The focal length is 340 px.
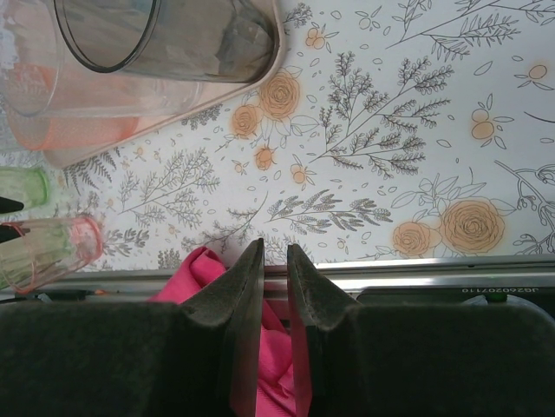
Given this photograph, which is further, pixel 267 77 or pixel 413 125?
pixel 267 77

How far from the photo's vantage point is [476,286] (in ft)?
0.789

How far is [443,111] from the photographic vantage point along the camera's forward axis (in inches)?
9.18

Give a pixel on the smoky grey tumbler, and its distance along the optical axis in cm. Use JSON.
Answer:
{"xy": [165, 35], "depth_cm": 17.3}

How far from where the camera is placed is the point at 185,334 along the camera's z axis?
41 millimetres

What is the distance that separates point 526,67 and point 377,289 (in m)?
0.181

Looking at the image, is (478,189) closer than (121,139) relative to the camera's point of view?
Yes

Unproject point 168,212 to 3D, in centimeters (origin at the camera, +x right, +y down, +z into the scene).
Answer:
(-12.3, 0.6, 38.0)

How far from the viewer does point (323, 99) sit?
0.895 feet

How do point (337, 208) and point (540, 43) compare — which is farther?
point (337, 208)

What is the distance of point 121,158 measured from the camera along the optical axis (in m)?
0.403

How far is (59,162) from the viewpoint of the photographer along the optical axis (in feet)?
1.494

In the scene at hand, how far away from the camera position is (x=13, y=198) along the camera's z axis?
463mm

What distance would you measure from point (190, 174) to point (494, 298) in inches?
11.24

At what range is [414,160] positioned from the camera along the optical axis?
0.811ft

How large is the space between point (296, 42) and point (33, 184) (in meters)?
0.429

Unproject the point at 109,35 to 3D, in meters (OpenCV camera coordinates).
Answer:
(-0.106, -0.107, 0.211)

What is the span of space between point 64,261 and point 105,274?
0.062 metres
